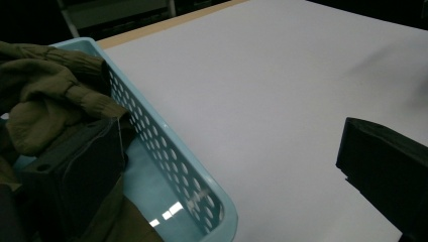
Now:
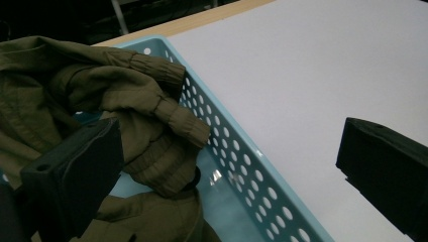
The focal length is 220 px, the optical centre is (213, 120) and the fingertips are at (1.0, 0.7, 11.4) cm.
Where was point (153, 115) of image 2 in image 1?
[65, 99]
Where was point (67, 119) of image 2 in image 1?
out of view
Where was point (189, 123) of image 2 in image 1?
[100, 103]
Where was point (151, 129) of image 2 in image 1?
[67, 114]
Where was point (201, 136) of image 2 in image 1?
[113, 114]
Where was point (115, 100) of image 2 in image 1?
[29, 90]
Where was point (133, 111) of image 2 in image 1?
[46, 97]
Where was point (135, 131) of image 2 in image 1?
[49, 116]
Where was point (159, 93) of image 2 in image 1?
[71, 79]
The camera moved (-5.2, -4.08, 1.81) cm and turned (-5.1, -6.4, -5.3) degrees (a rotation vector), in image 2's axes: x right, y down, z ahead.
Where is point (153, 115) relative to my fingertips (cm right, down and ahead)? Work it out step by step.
Same point in image 1: (65, 99)
Lens distortion: small
Corrected for the turn = (65, 99) rotated by (5.1, 6.4, 5.3) degrees = (100, 69)
Shift in x = 100 − 153 = -53 px
Pixels from centre = 100 − 213 = -113 px
Depth = (focal length × move right − pixels from centre × move ahead) ÷ shift = (220 × (-5.2) − (-113) × 1.81) ÷ (-53) = (-1144 − (-204.53)) ÷ (-53) = -939.47 ÷ (-53) = 17.7 cm
Right of the camera = (x − centre x) × depth ÷ focal length = (153 − 213) × 17.7 ÷ 220 = -4.8 cm
Down from the camera = (y − centre y) × depth ÷ focal length = (115 − 120) × 17.7 ÷ 220 = -0.4 cm
Offset = (right, down, depth) − fingertips = (-4.8, -0.4, 17.7) − (1.0, 0.7, 11.4) = (-5.8, -1.1, 6.3) cm
Between the fingers? no
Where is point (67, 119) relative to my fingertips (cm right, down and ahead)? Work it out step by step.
Same point in image 1: out of view, so can't triangulate
Depth ≈ 21.1 cm
Right of the camera ≈ -14.2 cm
Down from the camera ≈ -0.1 cm
Offset = (right, down, depth) − fingertips = (-14.2, -0.1, 21.1) − (1.0, 0.7, 11.4) = (-15.2, -0.8, 9.7) cm
Between the fingers? no
